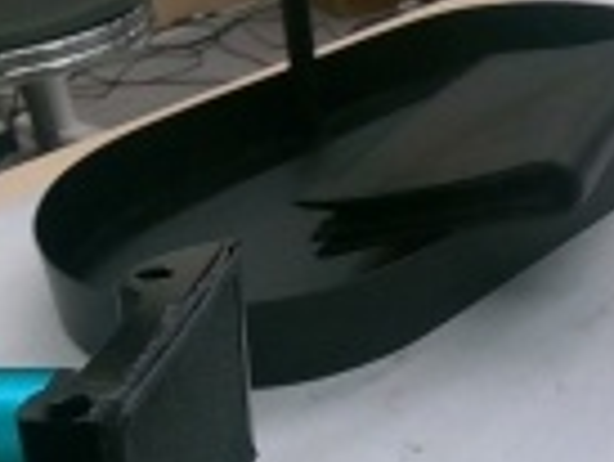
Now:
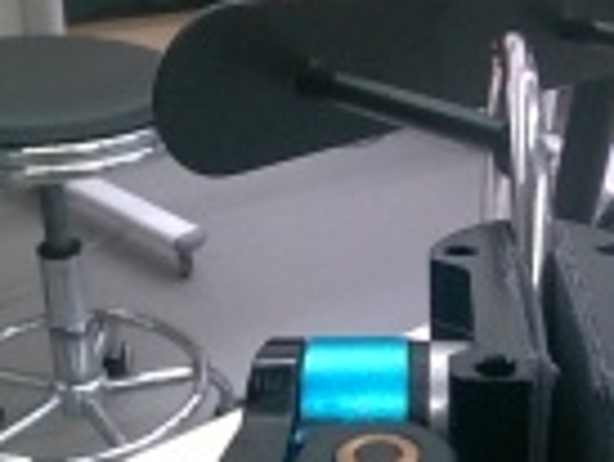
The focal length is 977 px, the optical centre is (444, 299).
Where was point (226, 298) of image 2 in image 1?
hidden
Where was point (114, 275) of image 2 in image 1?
hidden
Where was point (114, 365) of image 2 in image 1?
hidden
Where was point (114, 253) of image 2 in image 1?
hidden
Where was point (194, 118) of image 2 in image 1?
moved
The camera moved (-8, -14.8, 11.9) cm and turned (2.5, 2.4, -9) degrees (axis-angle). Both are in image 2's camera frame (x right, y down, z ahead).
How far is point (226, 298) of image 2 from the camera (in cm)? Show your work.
Same point in image 1: hidden, so can't triangulate
Depth ≈ 162.7 cm
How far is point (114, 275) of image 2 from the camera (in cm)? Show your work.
Same point in image 1: hidden, so can't triangulate
Depth ≈ 165.0 cm
